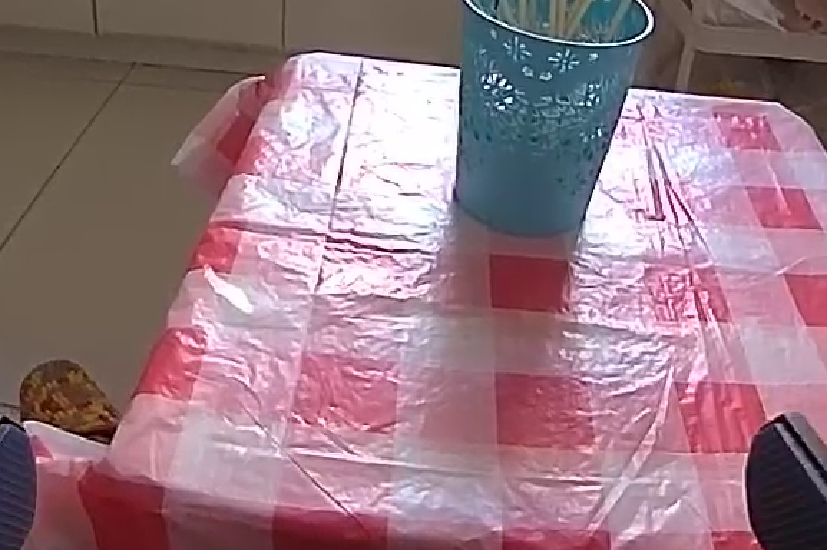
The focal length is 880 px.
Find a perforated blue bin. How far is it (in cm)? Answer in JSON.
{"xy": [539, 106], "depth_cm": 55.9}
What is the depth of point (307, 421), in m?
0.463
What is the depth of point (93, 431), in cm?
82.3
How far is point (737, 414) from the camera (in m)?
0.484
